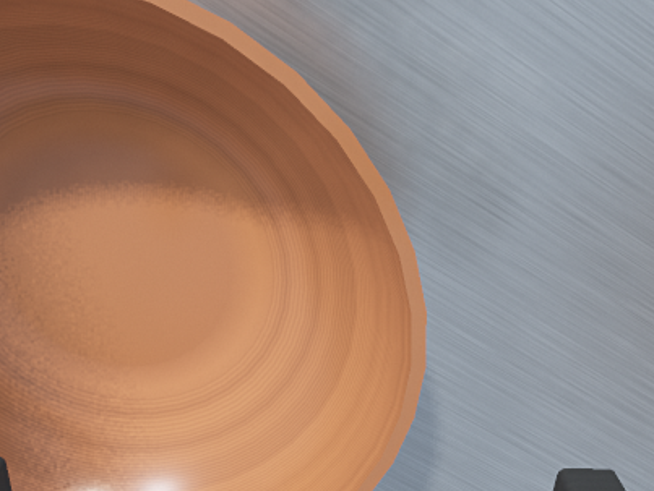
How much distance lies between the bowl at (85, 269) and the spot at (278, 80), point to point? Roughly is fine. 0.09 meters
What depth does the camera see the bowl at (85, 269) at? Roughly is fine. 0.17 meters
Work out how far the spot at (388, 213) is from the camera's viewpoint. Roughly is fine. 0.12 meters
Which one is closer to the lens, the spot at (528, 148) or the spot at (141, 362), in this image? the spot at (528, 148)
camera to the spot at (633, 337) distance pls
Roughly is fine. 0.18 meters
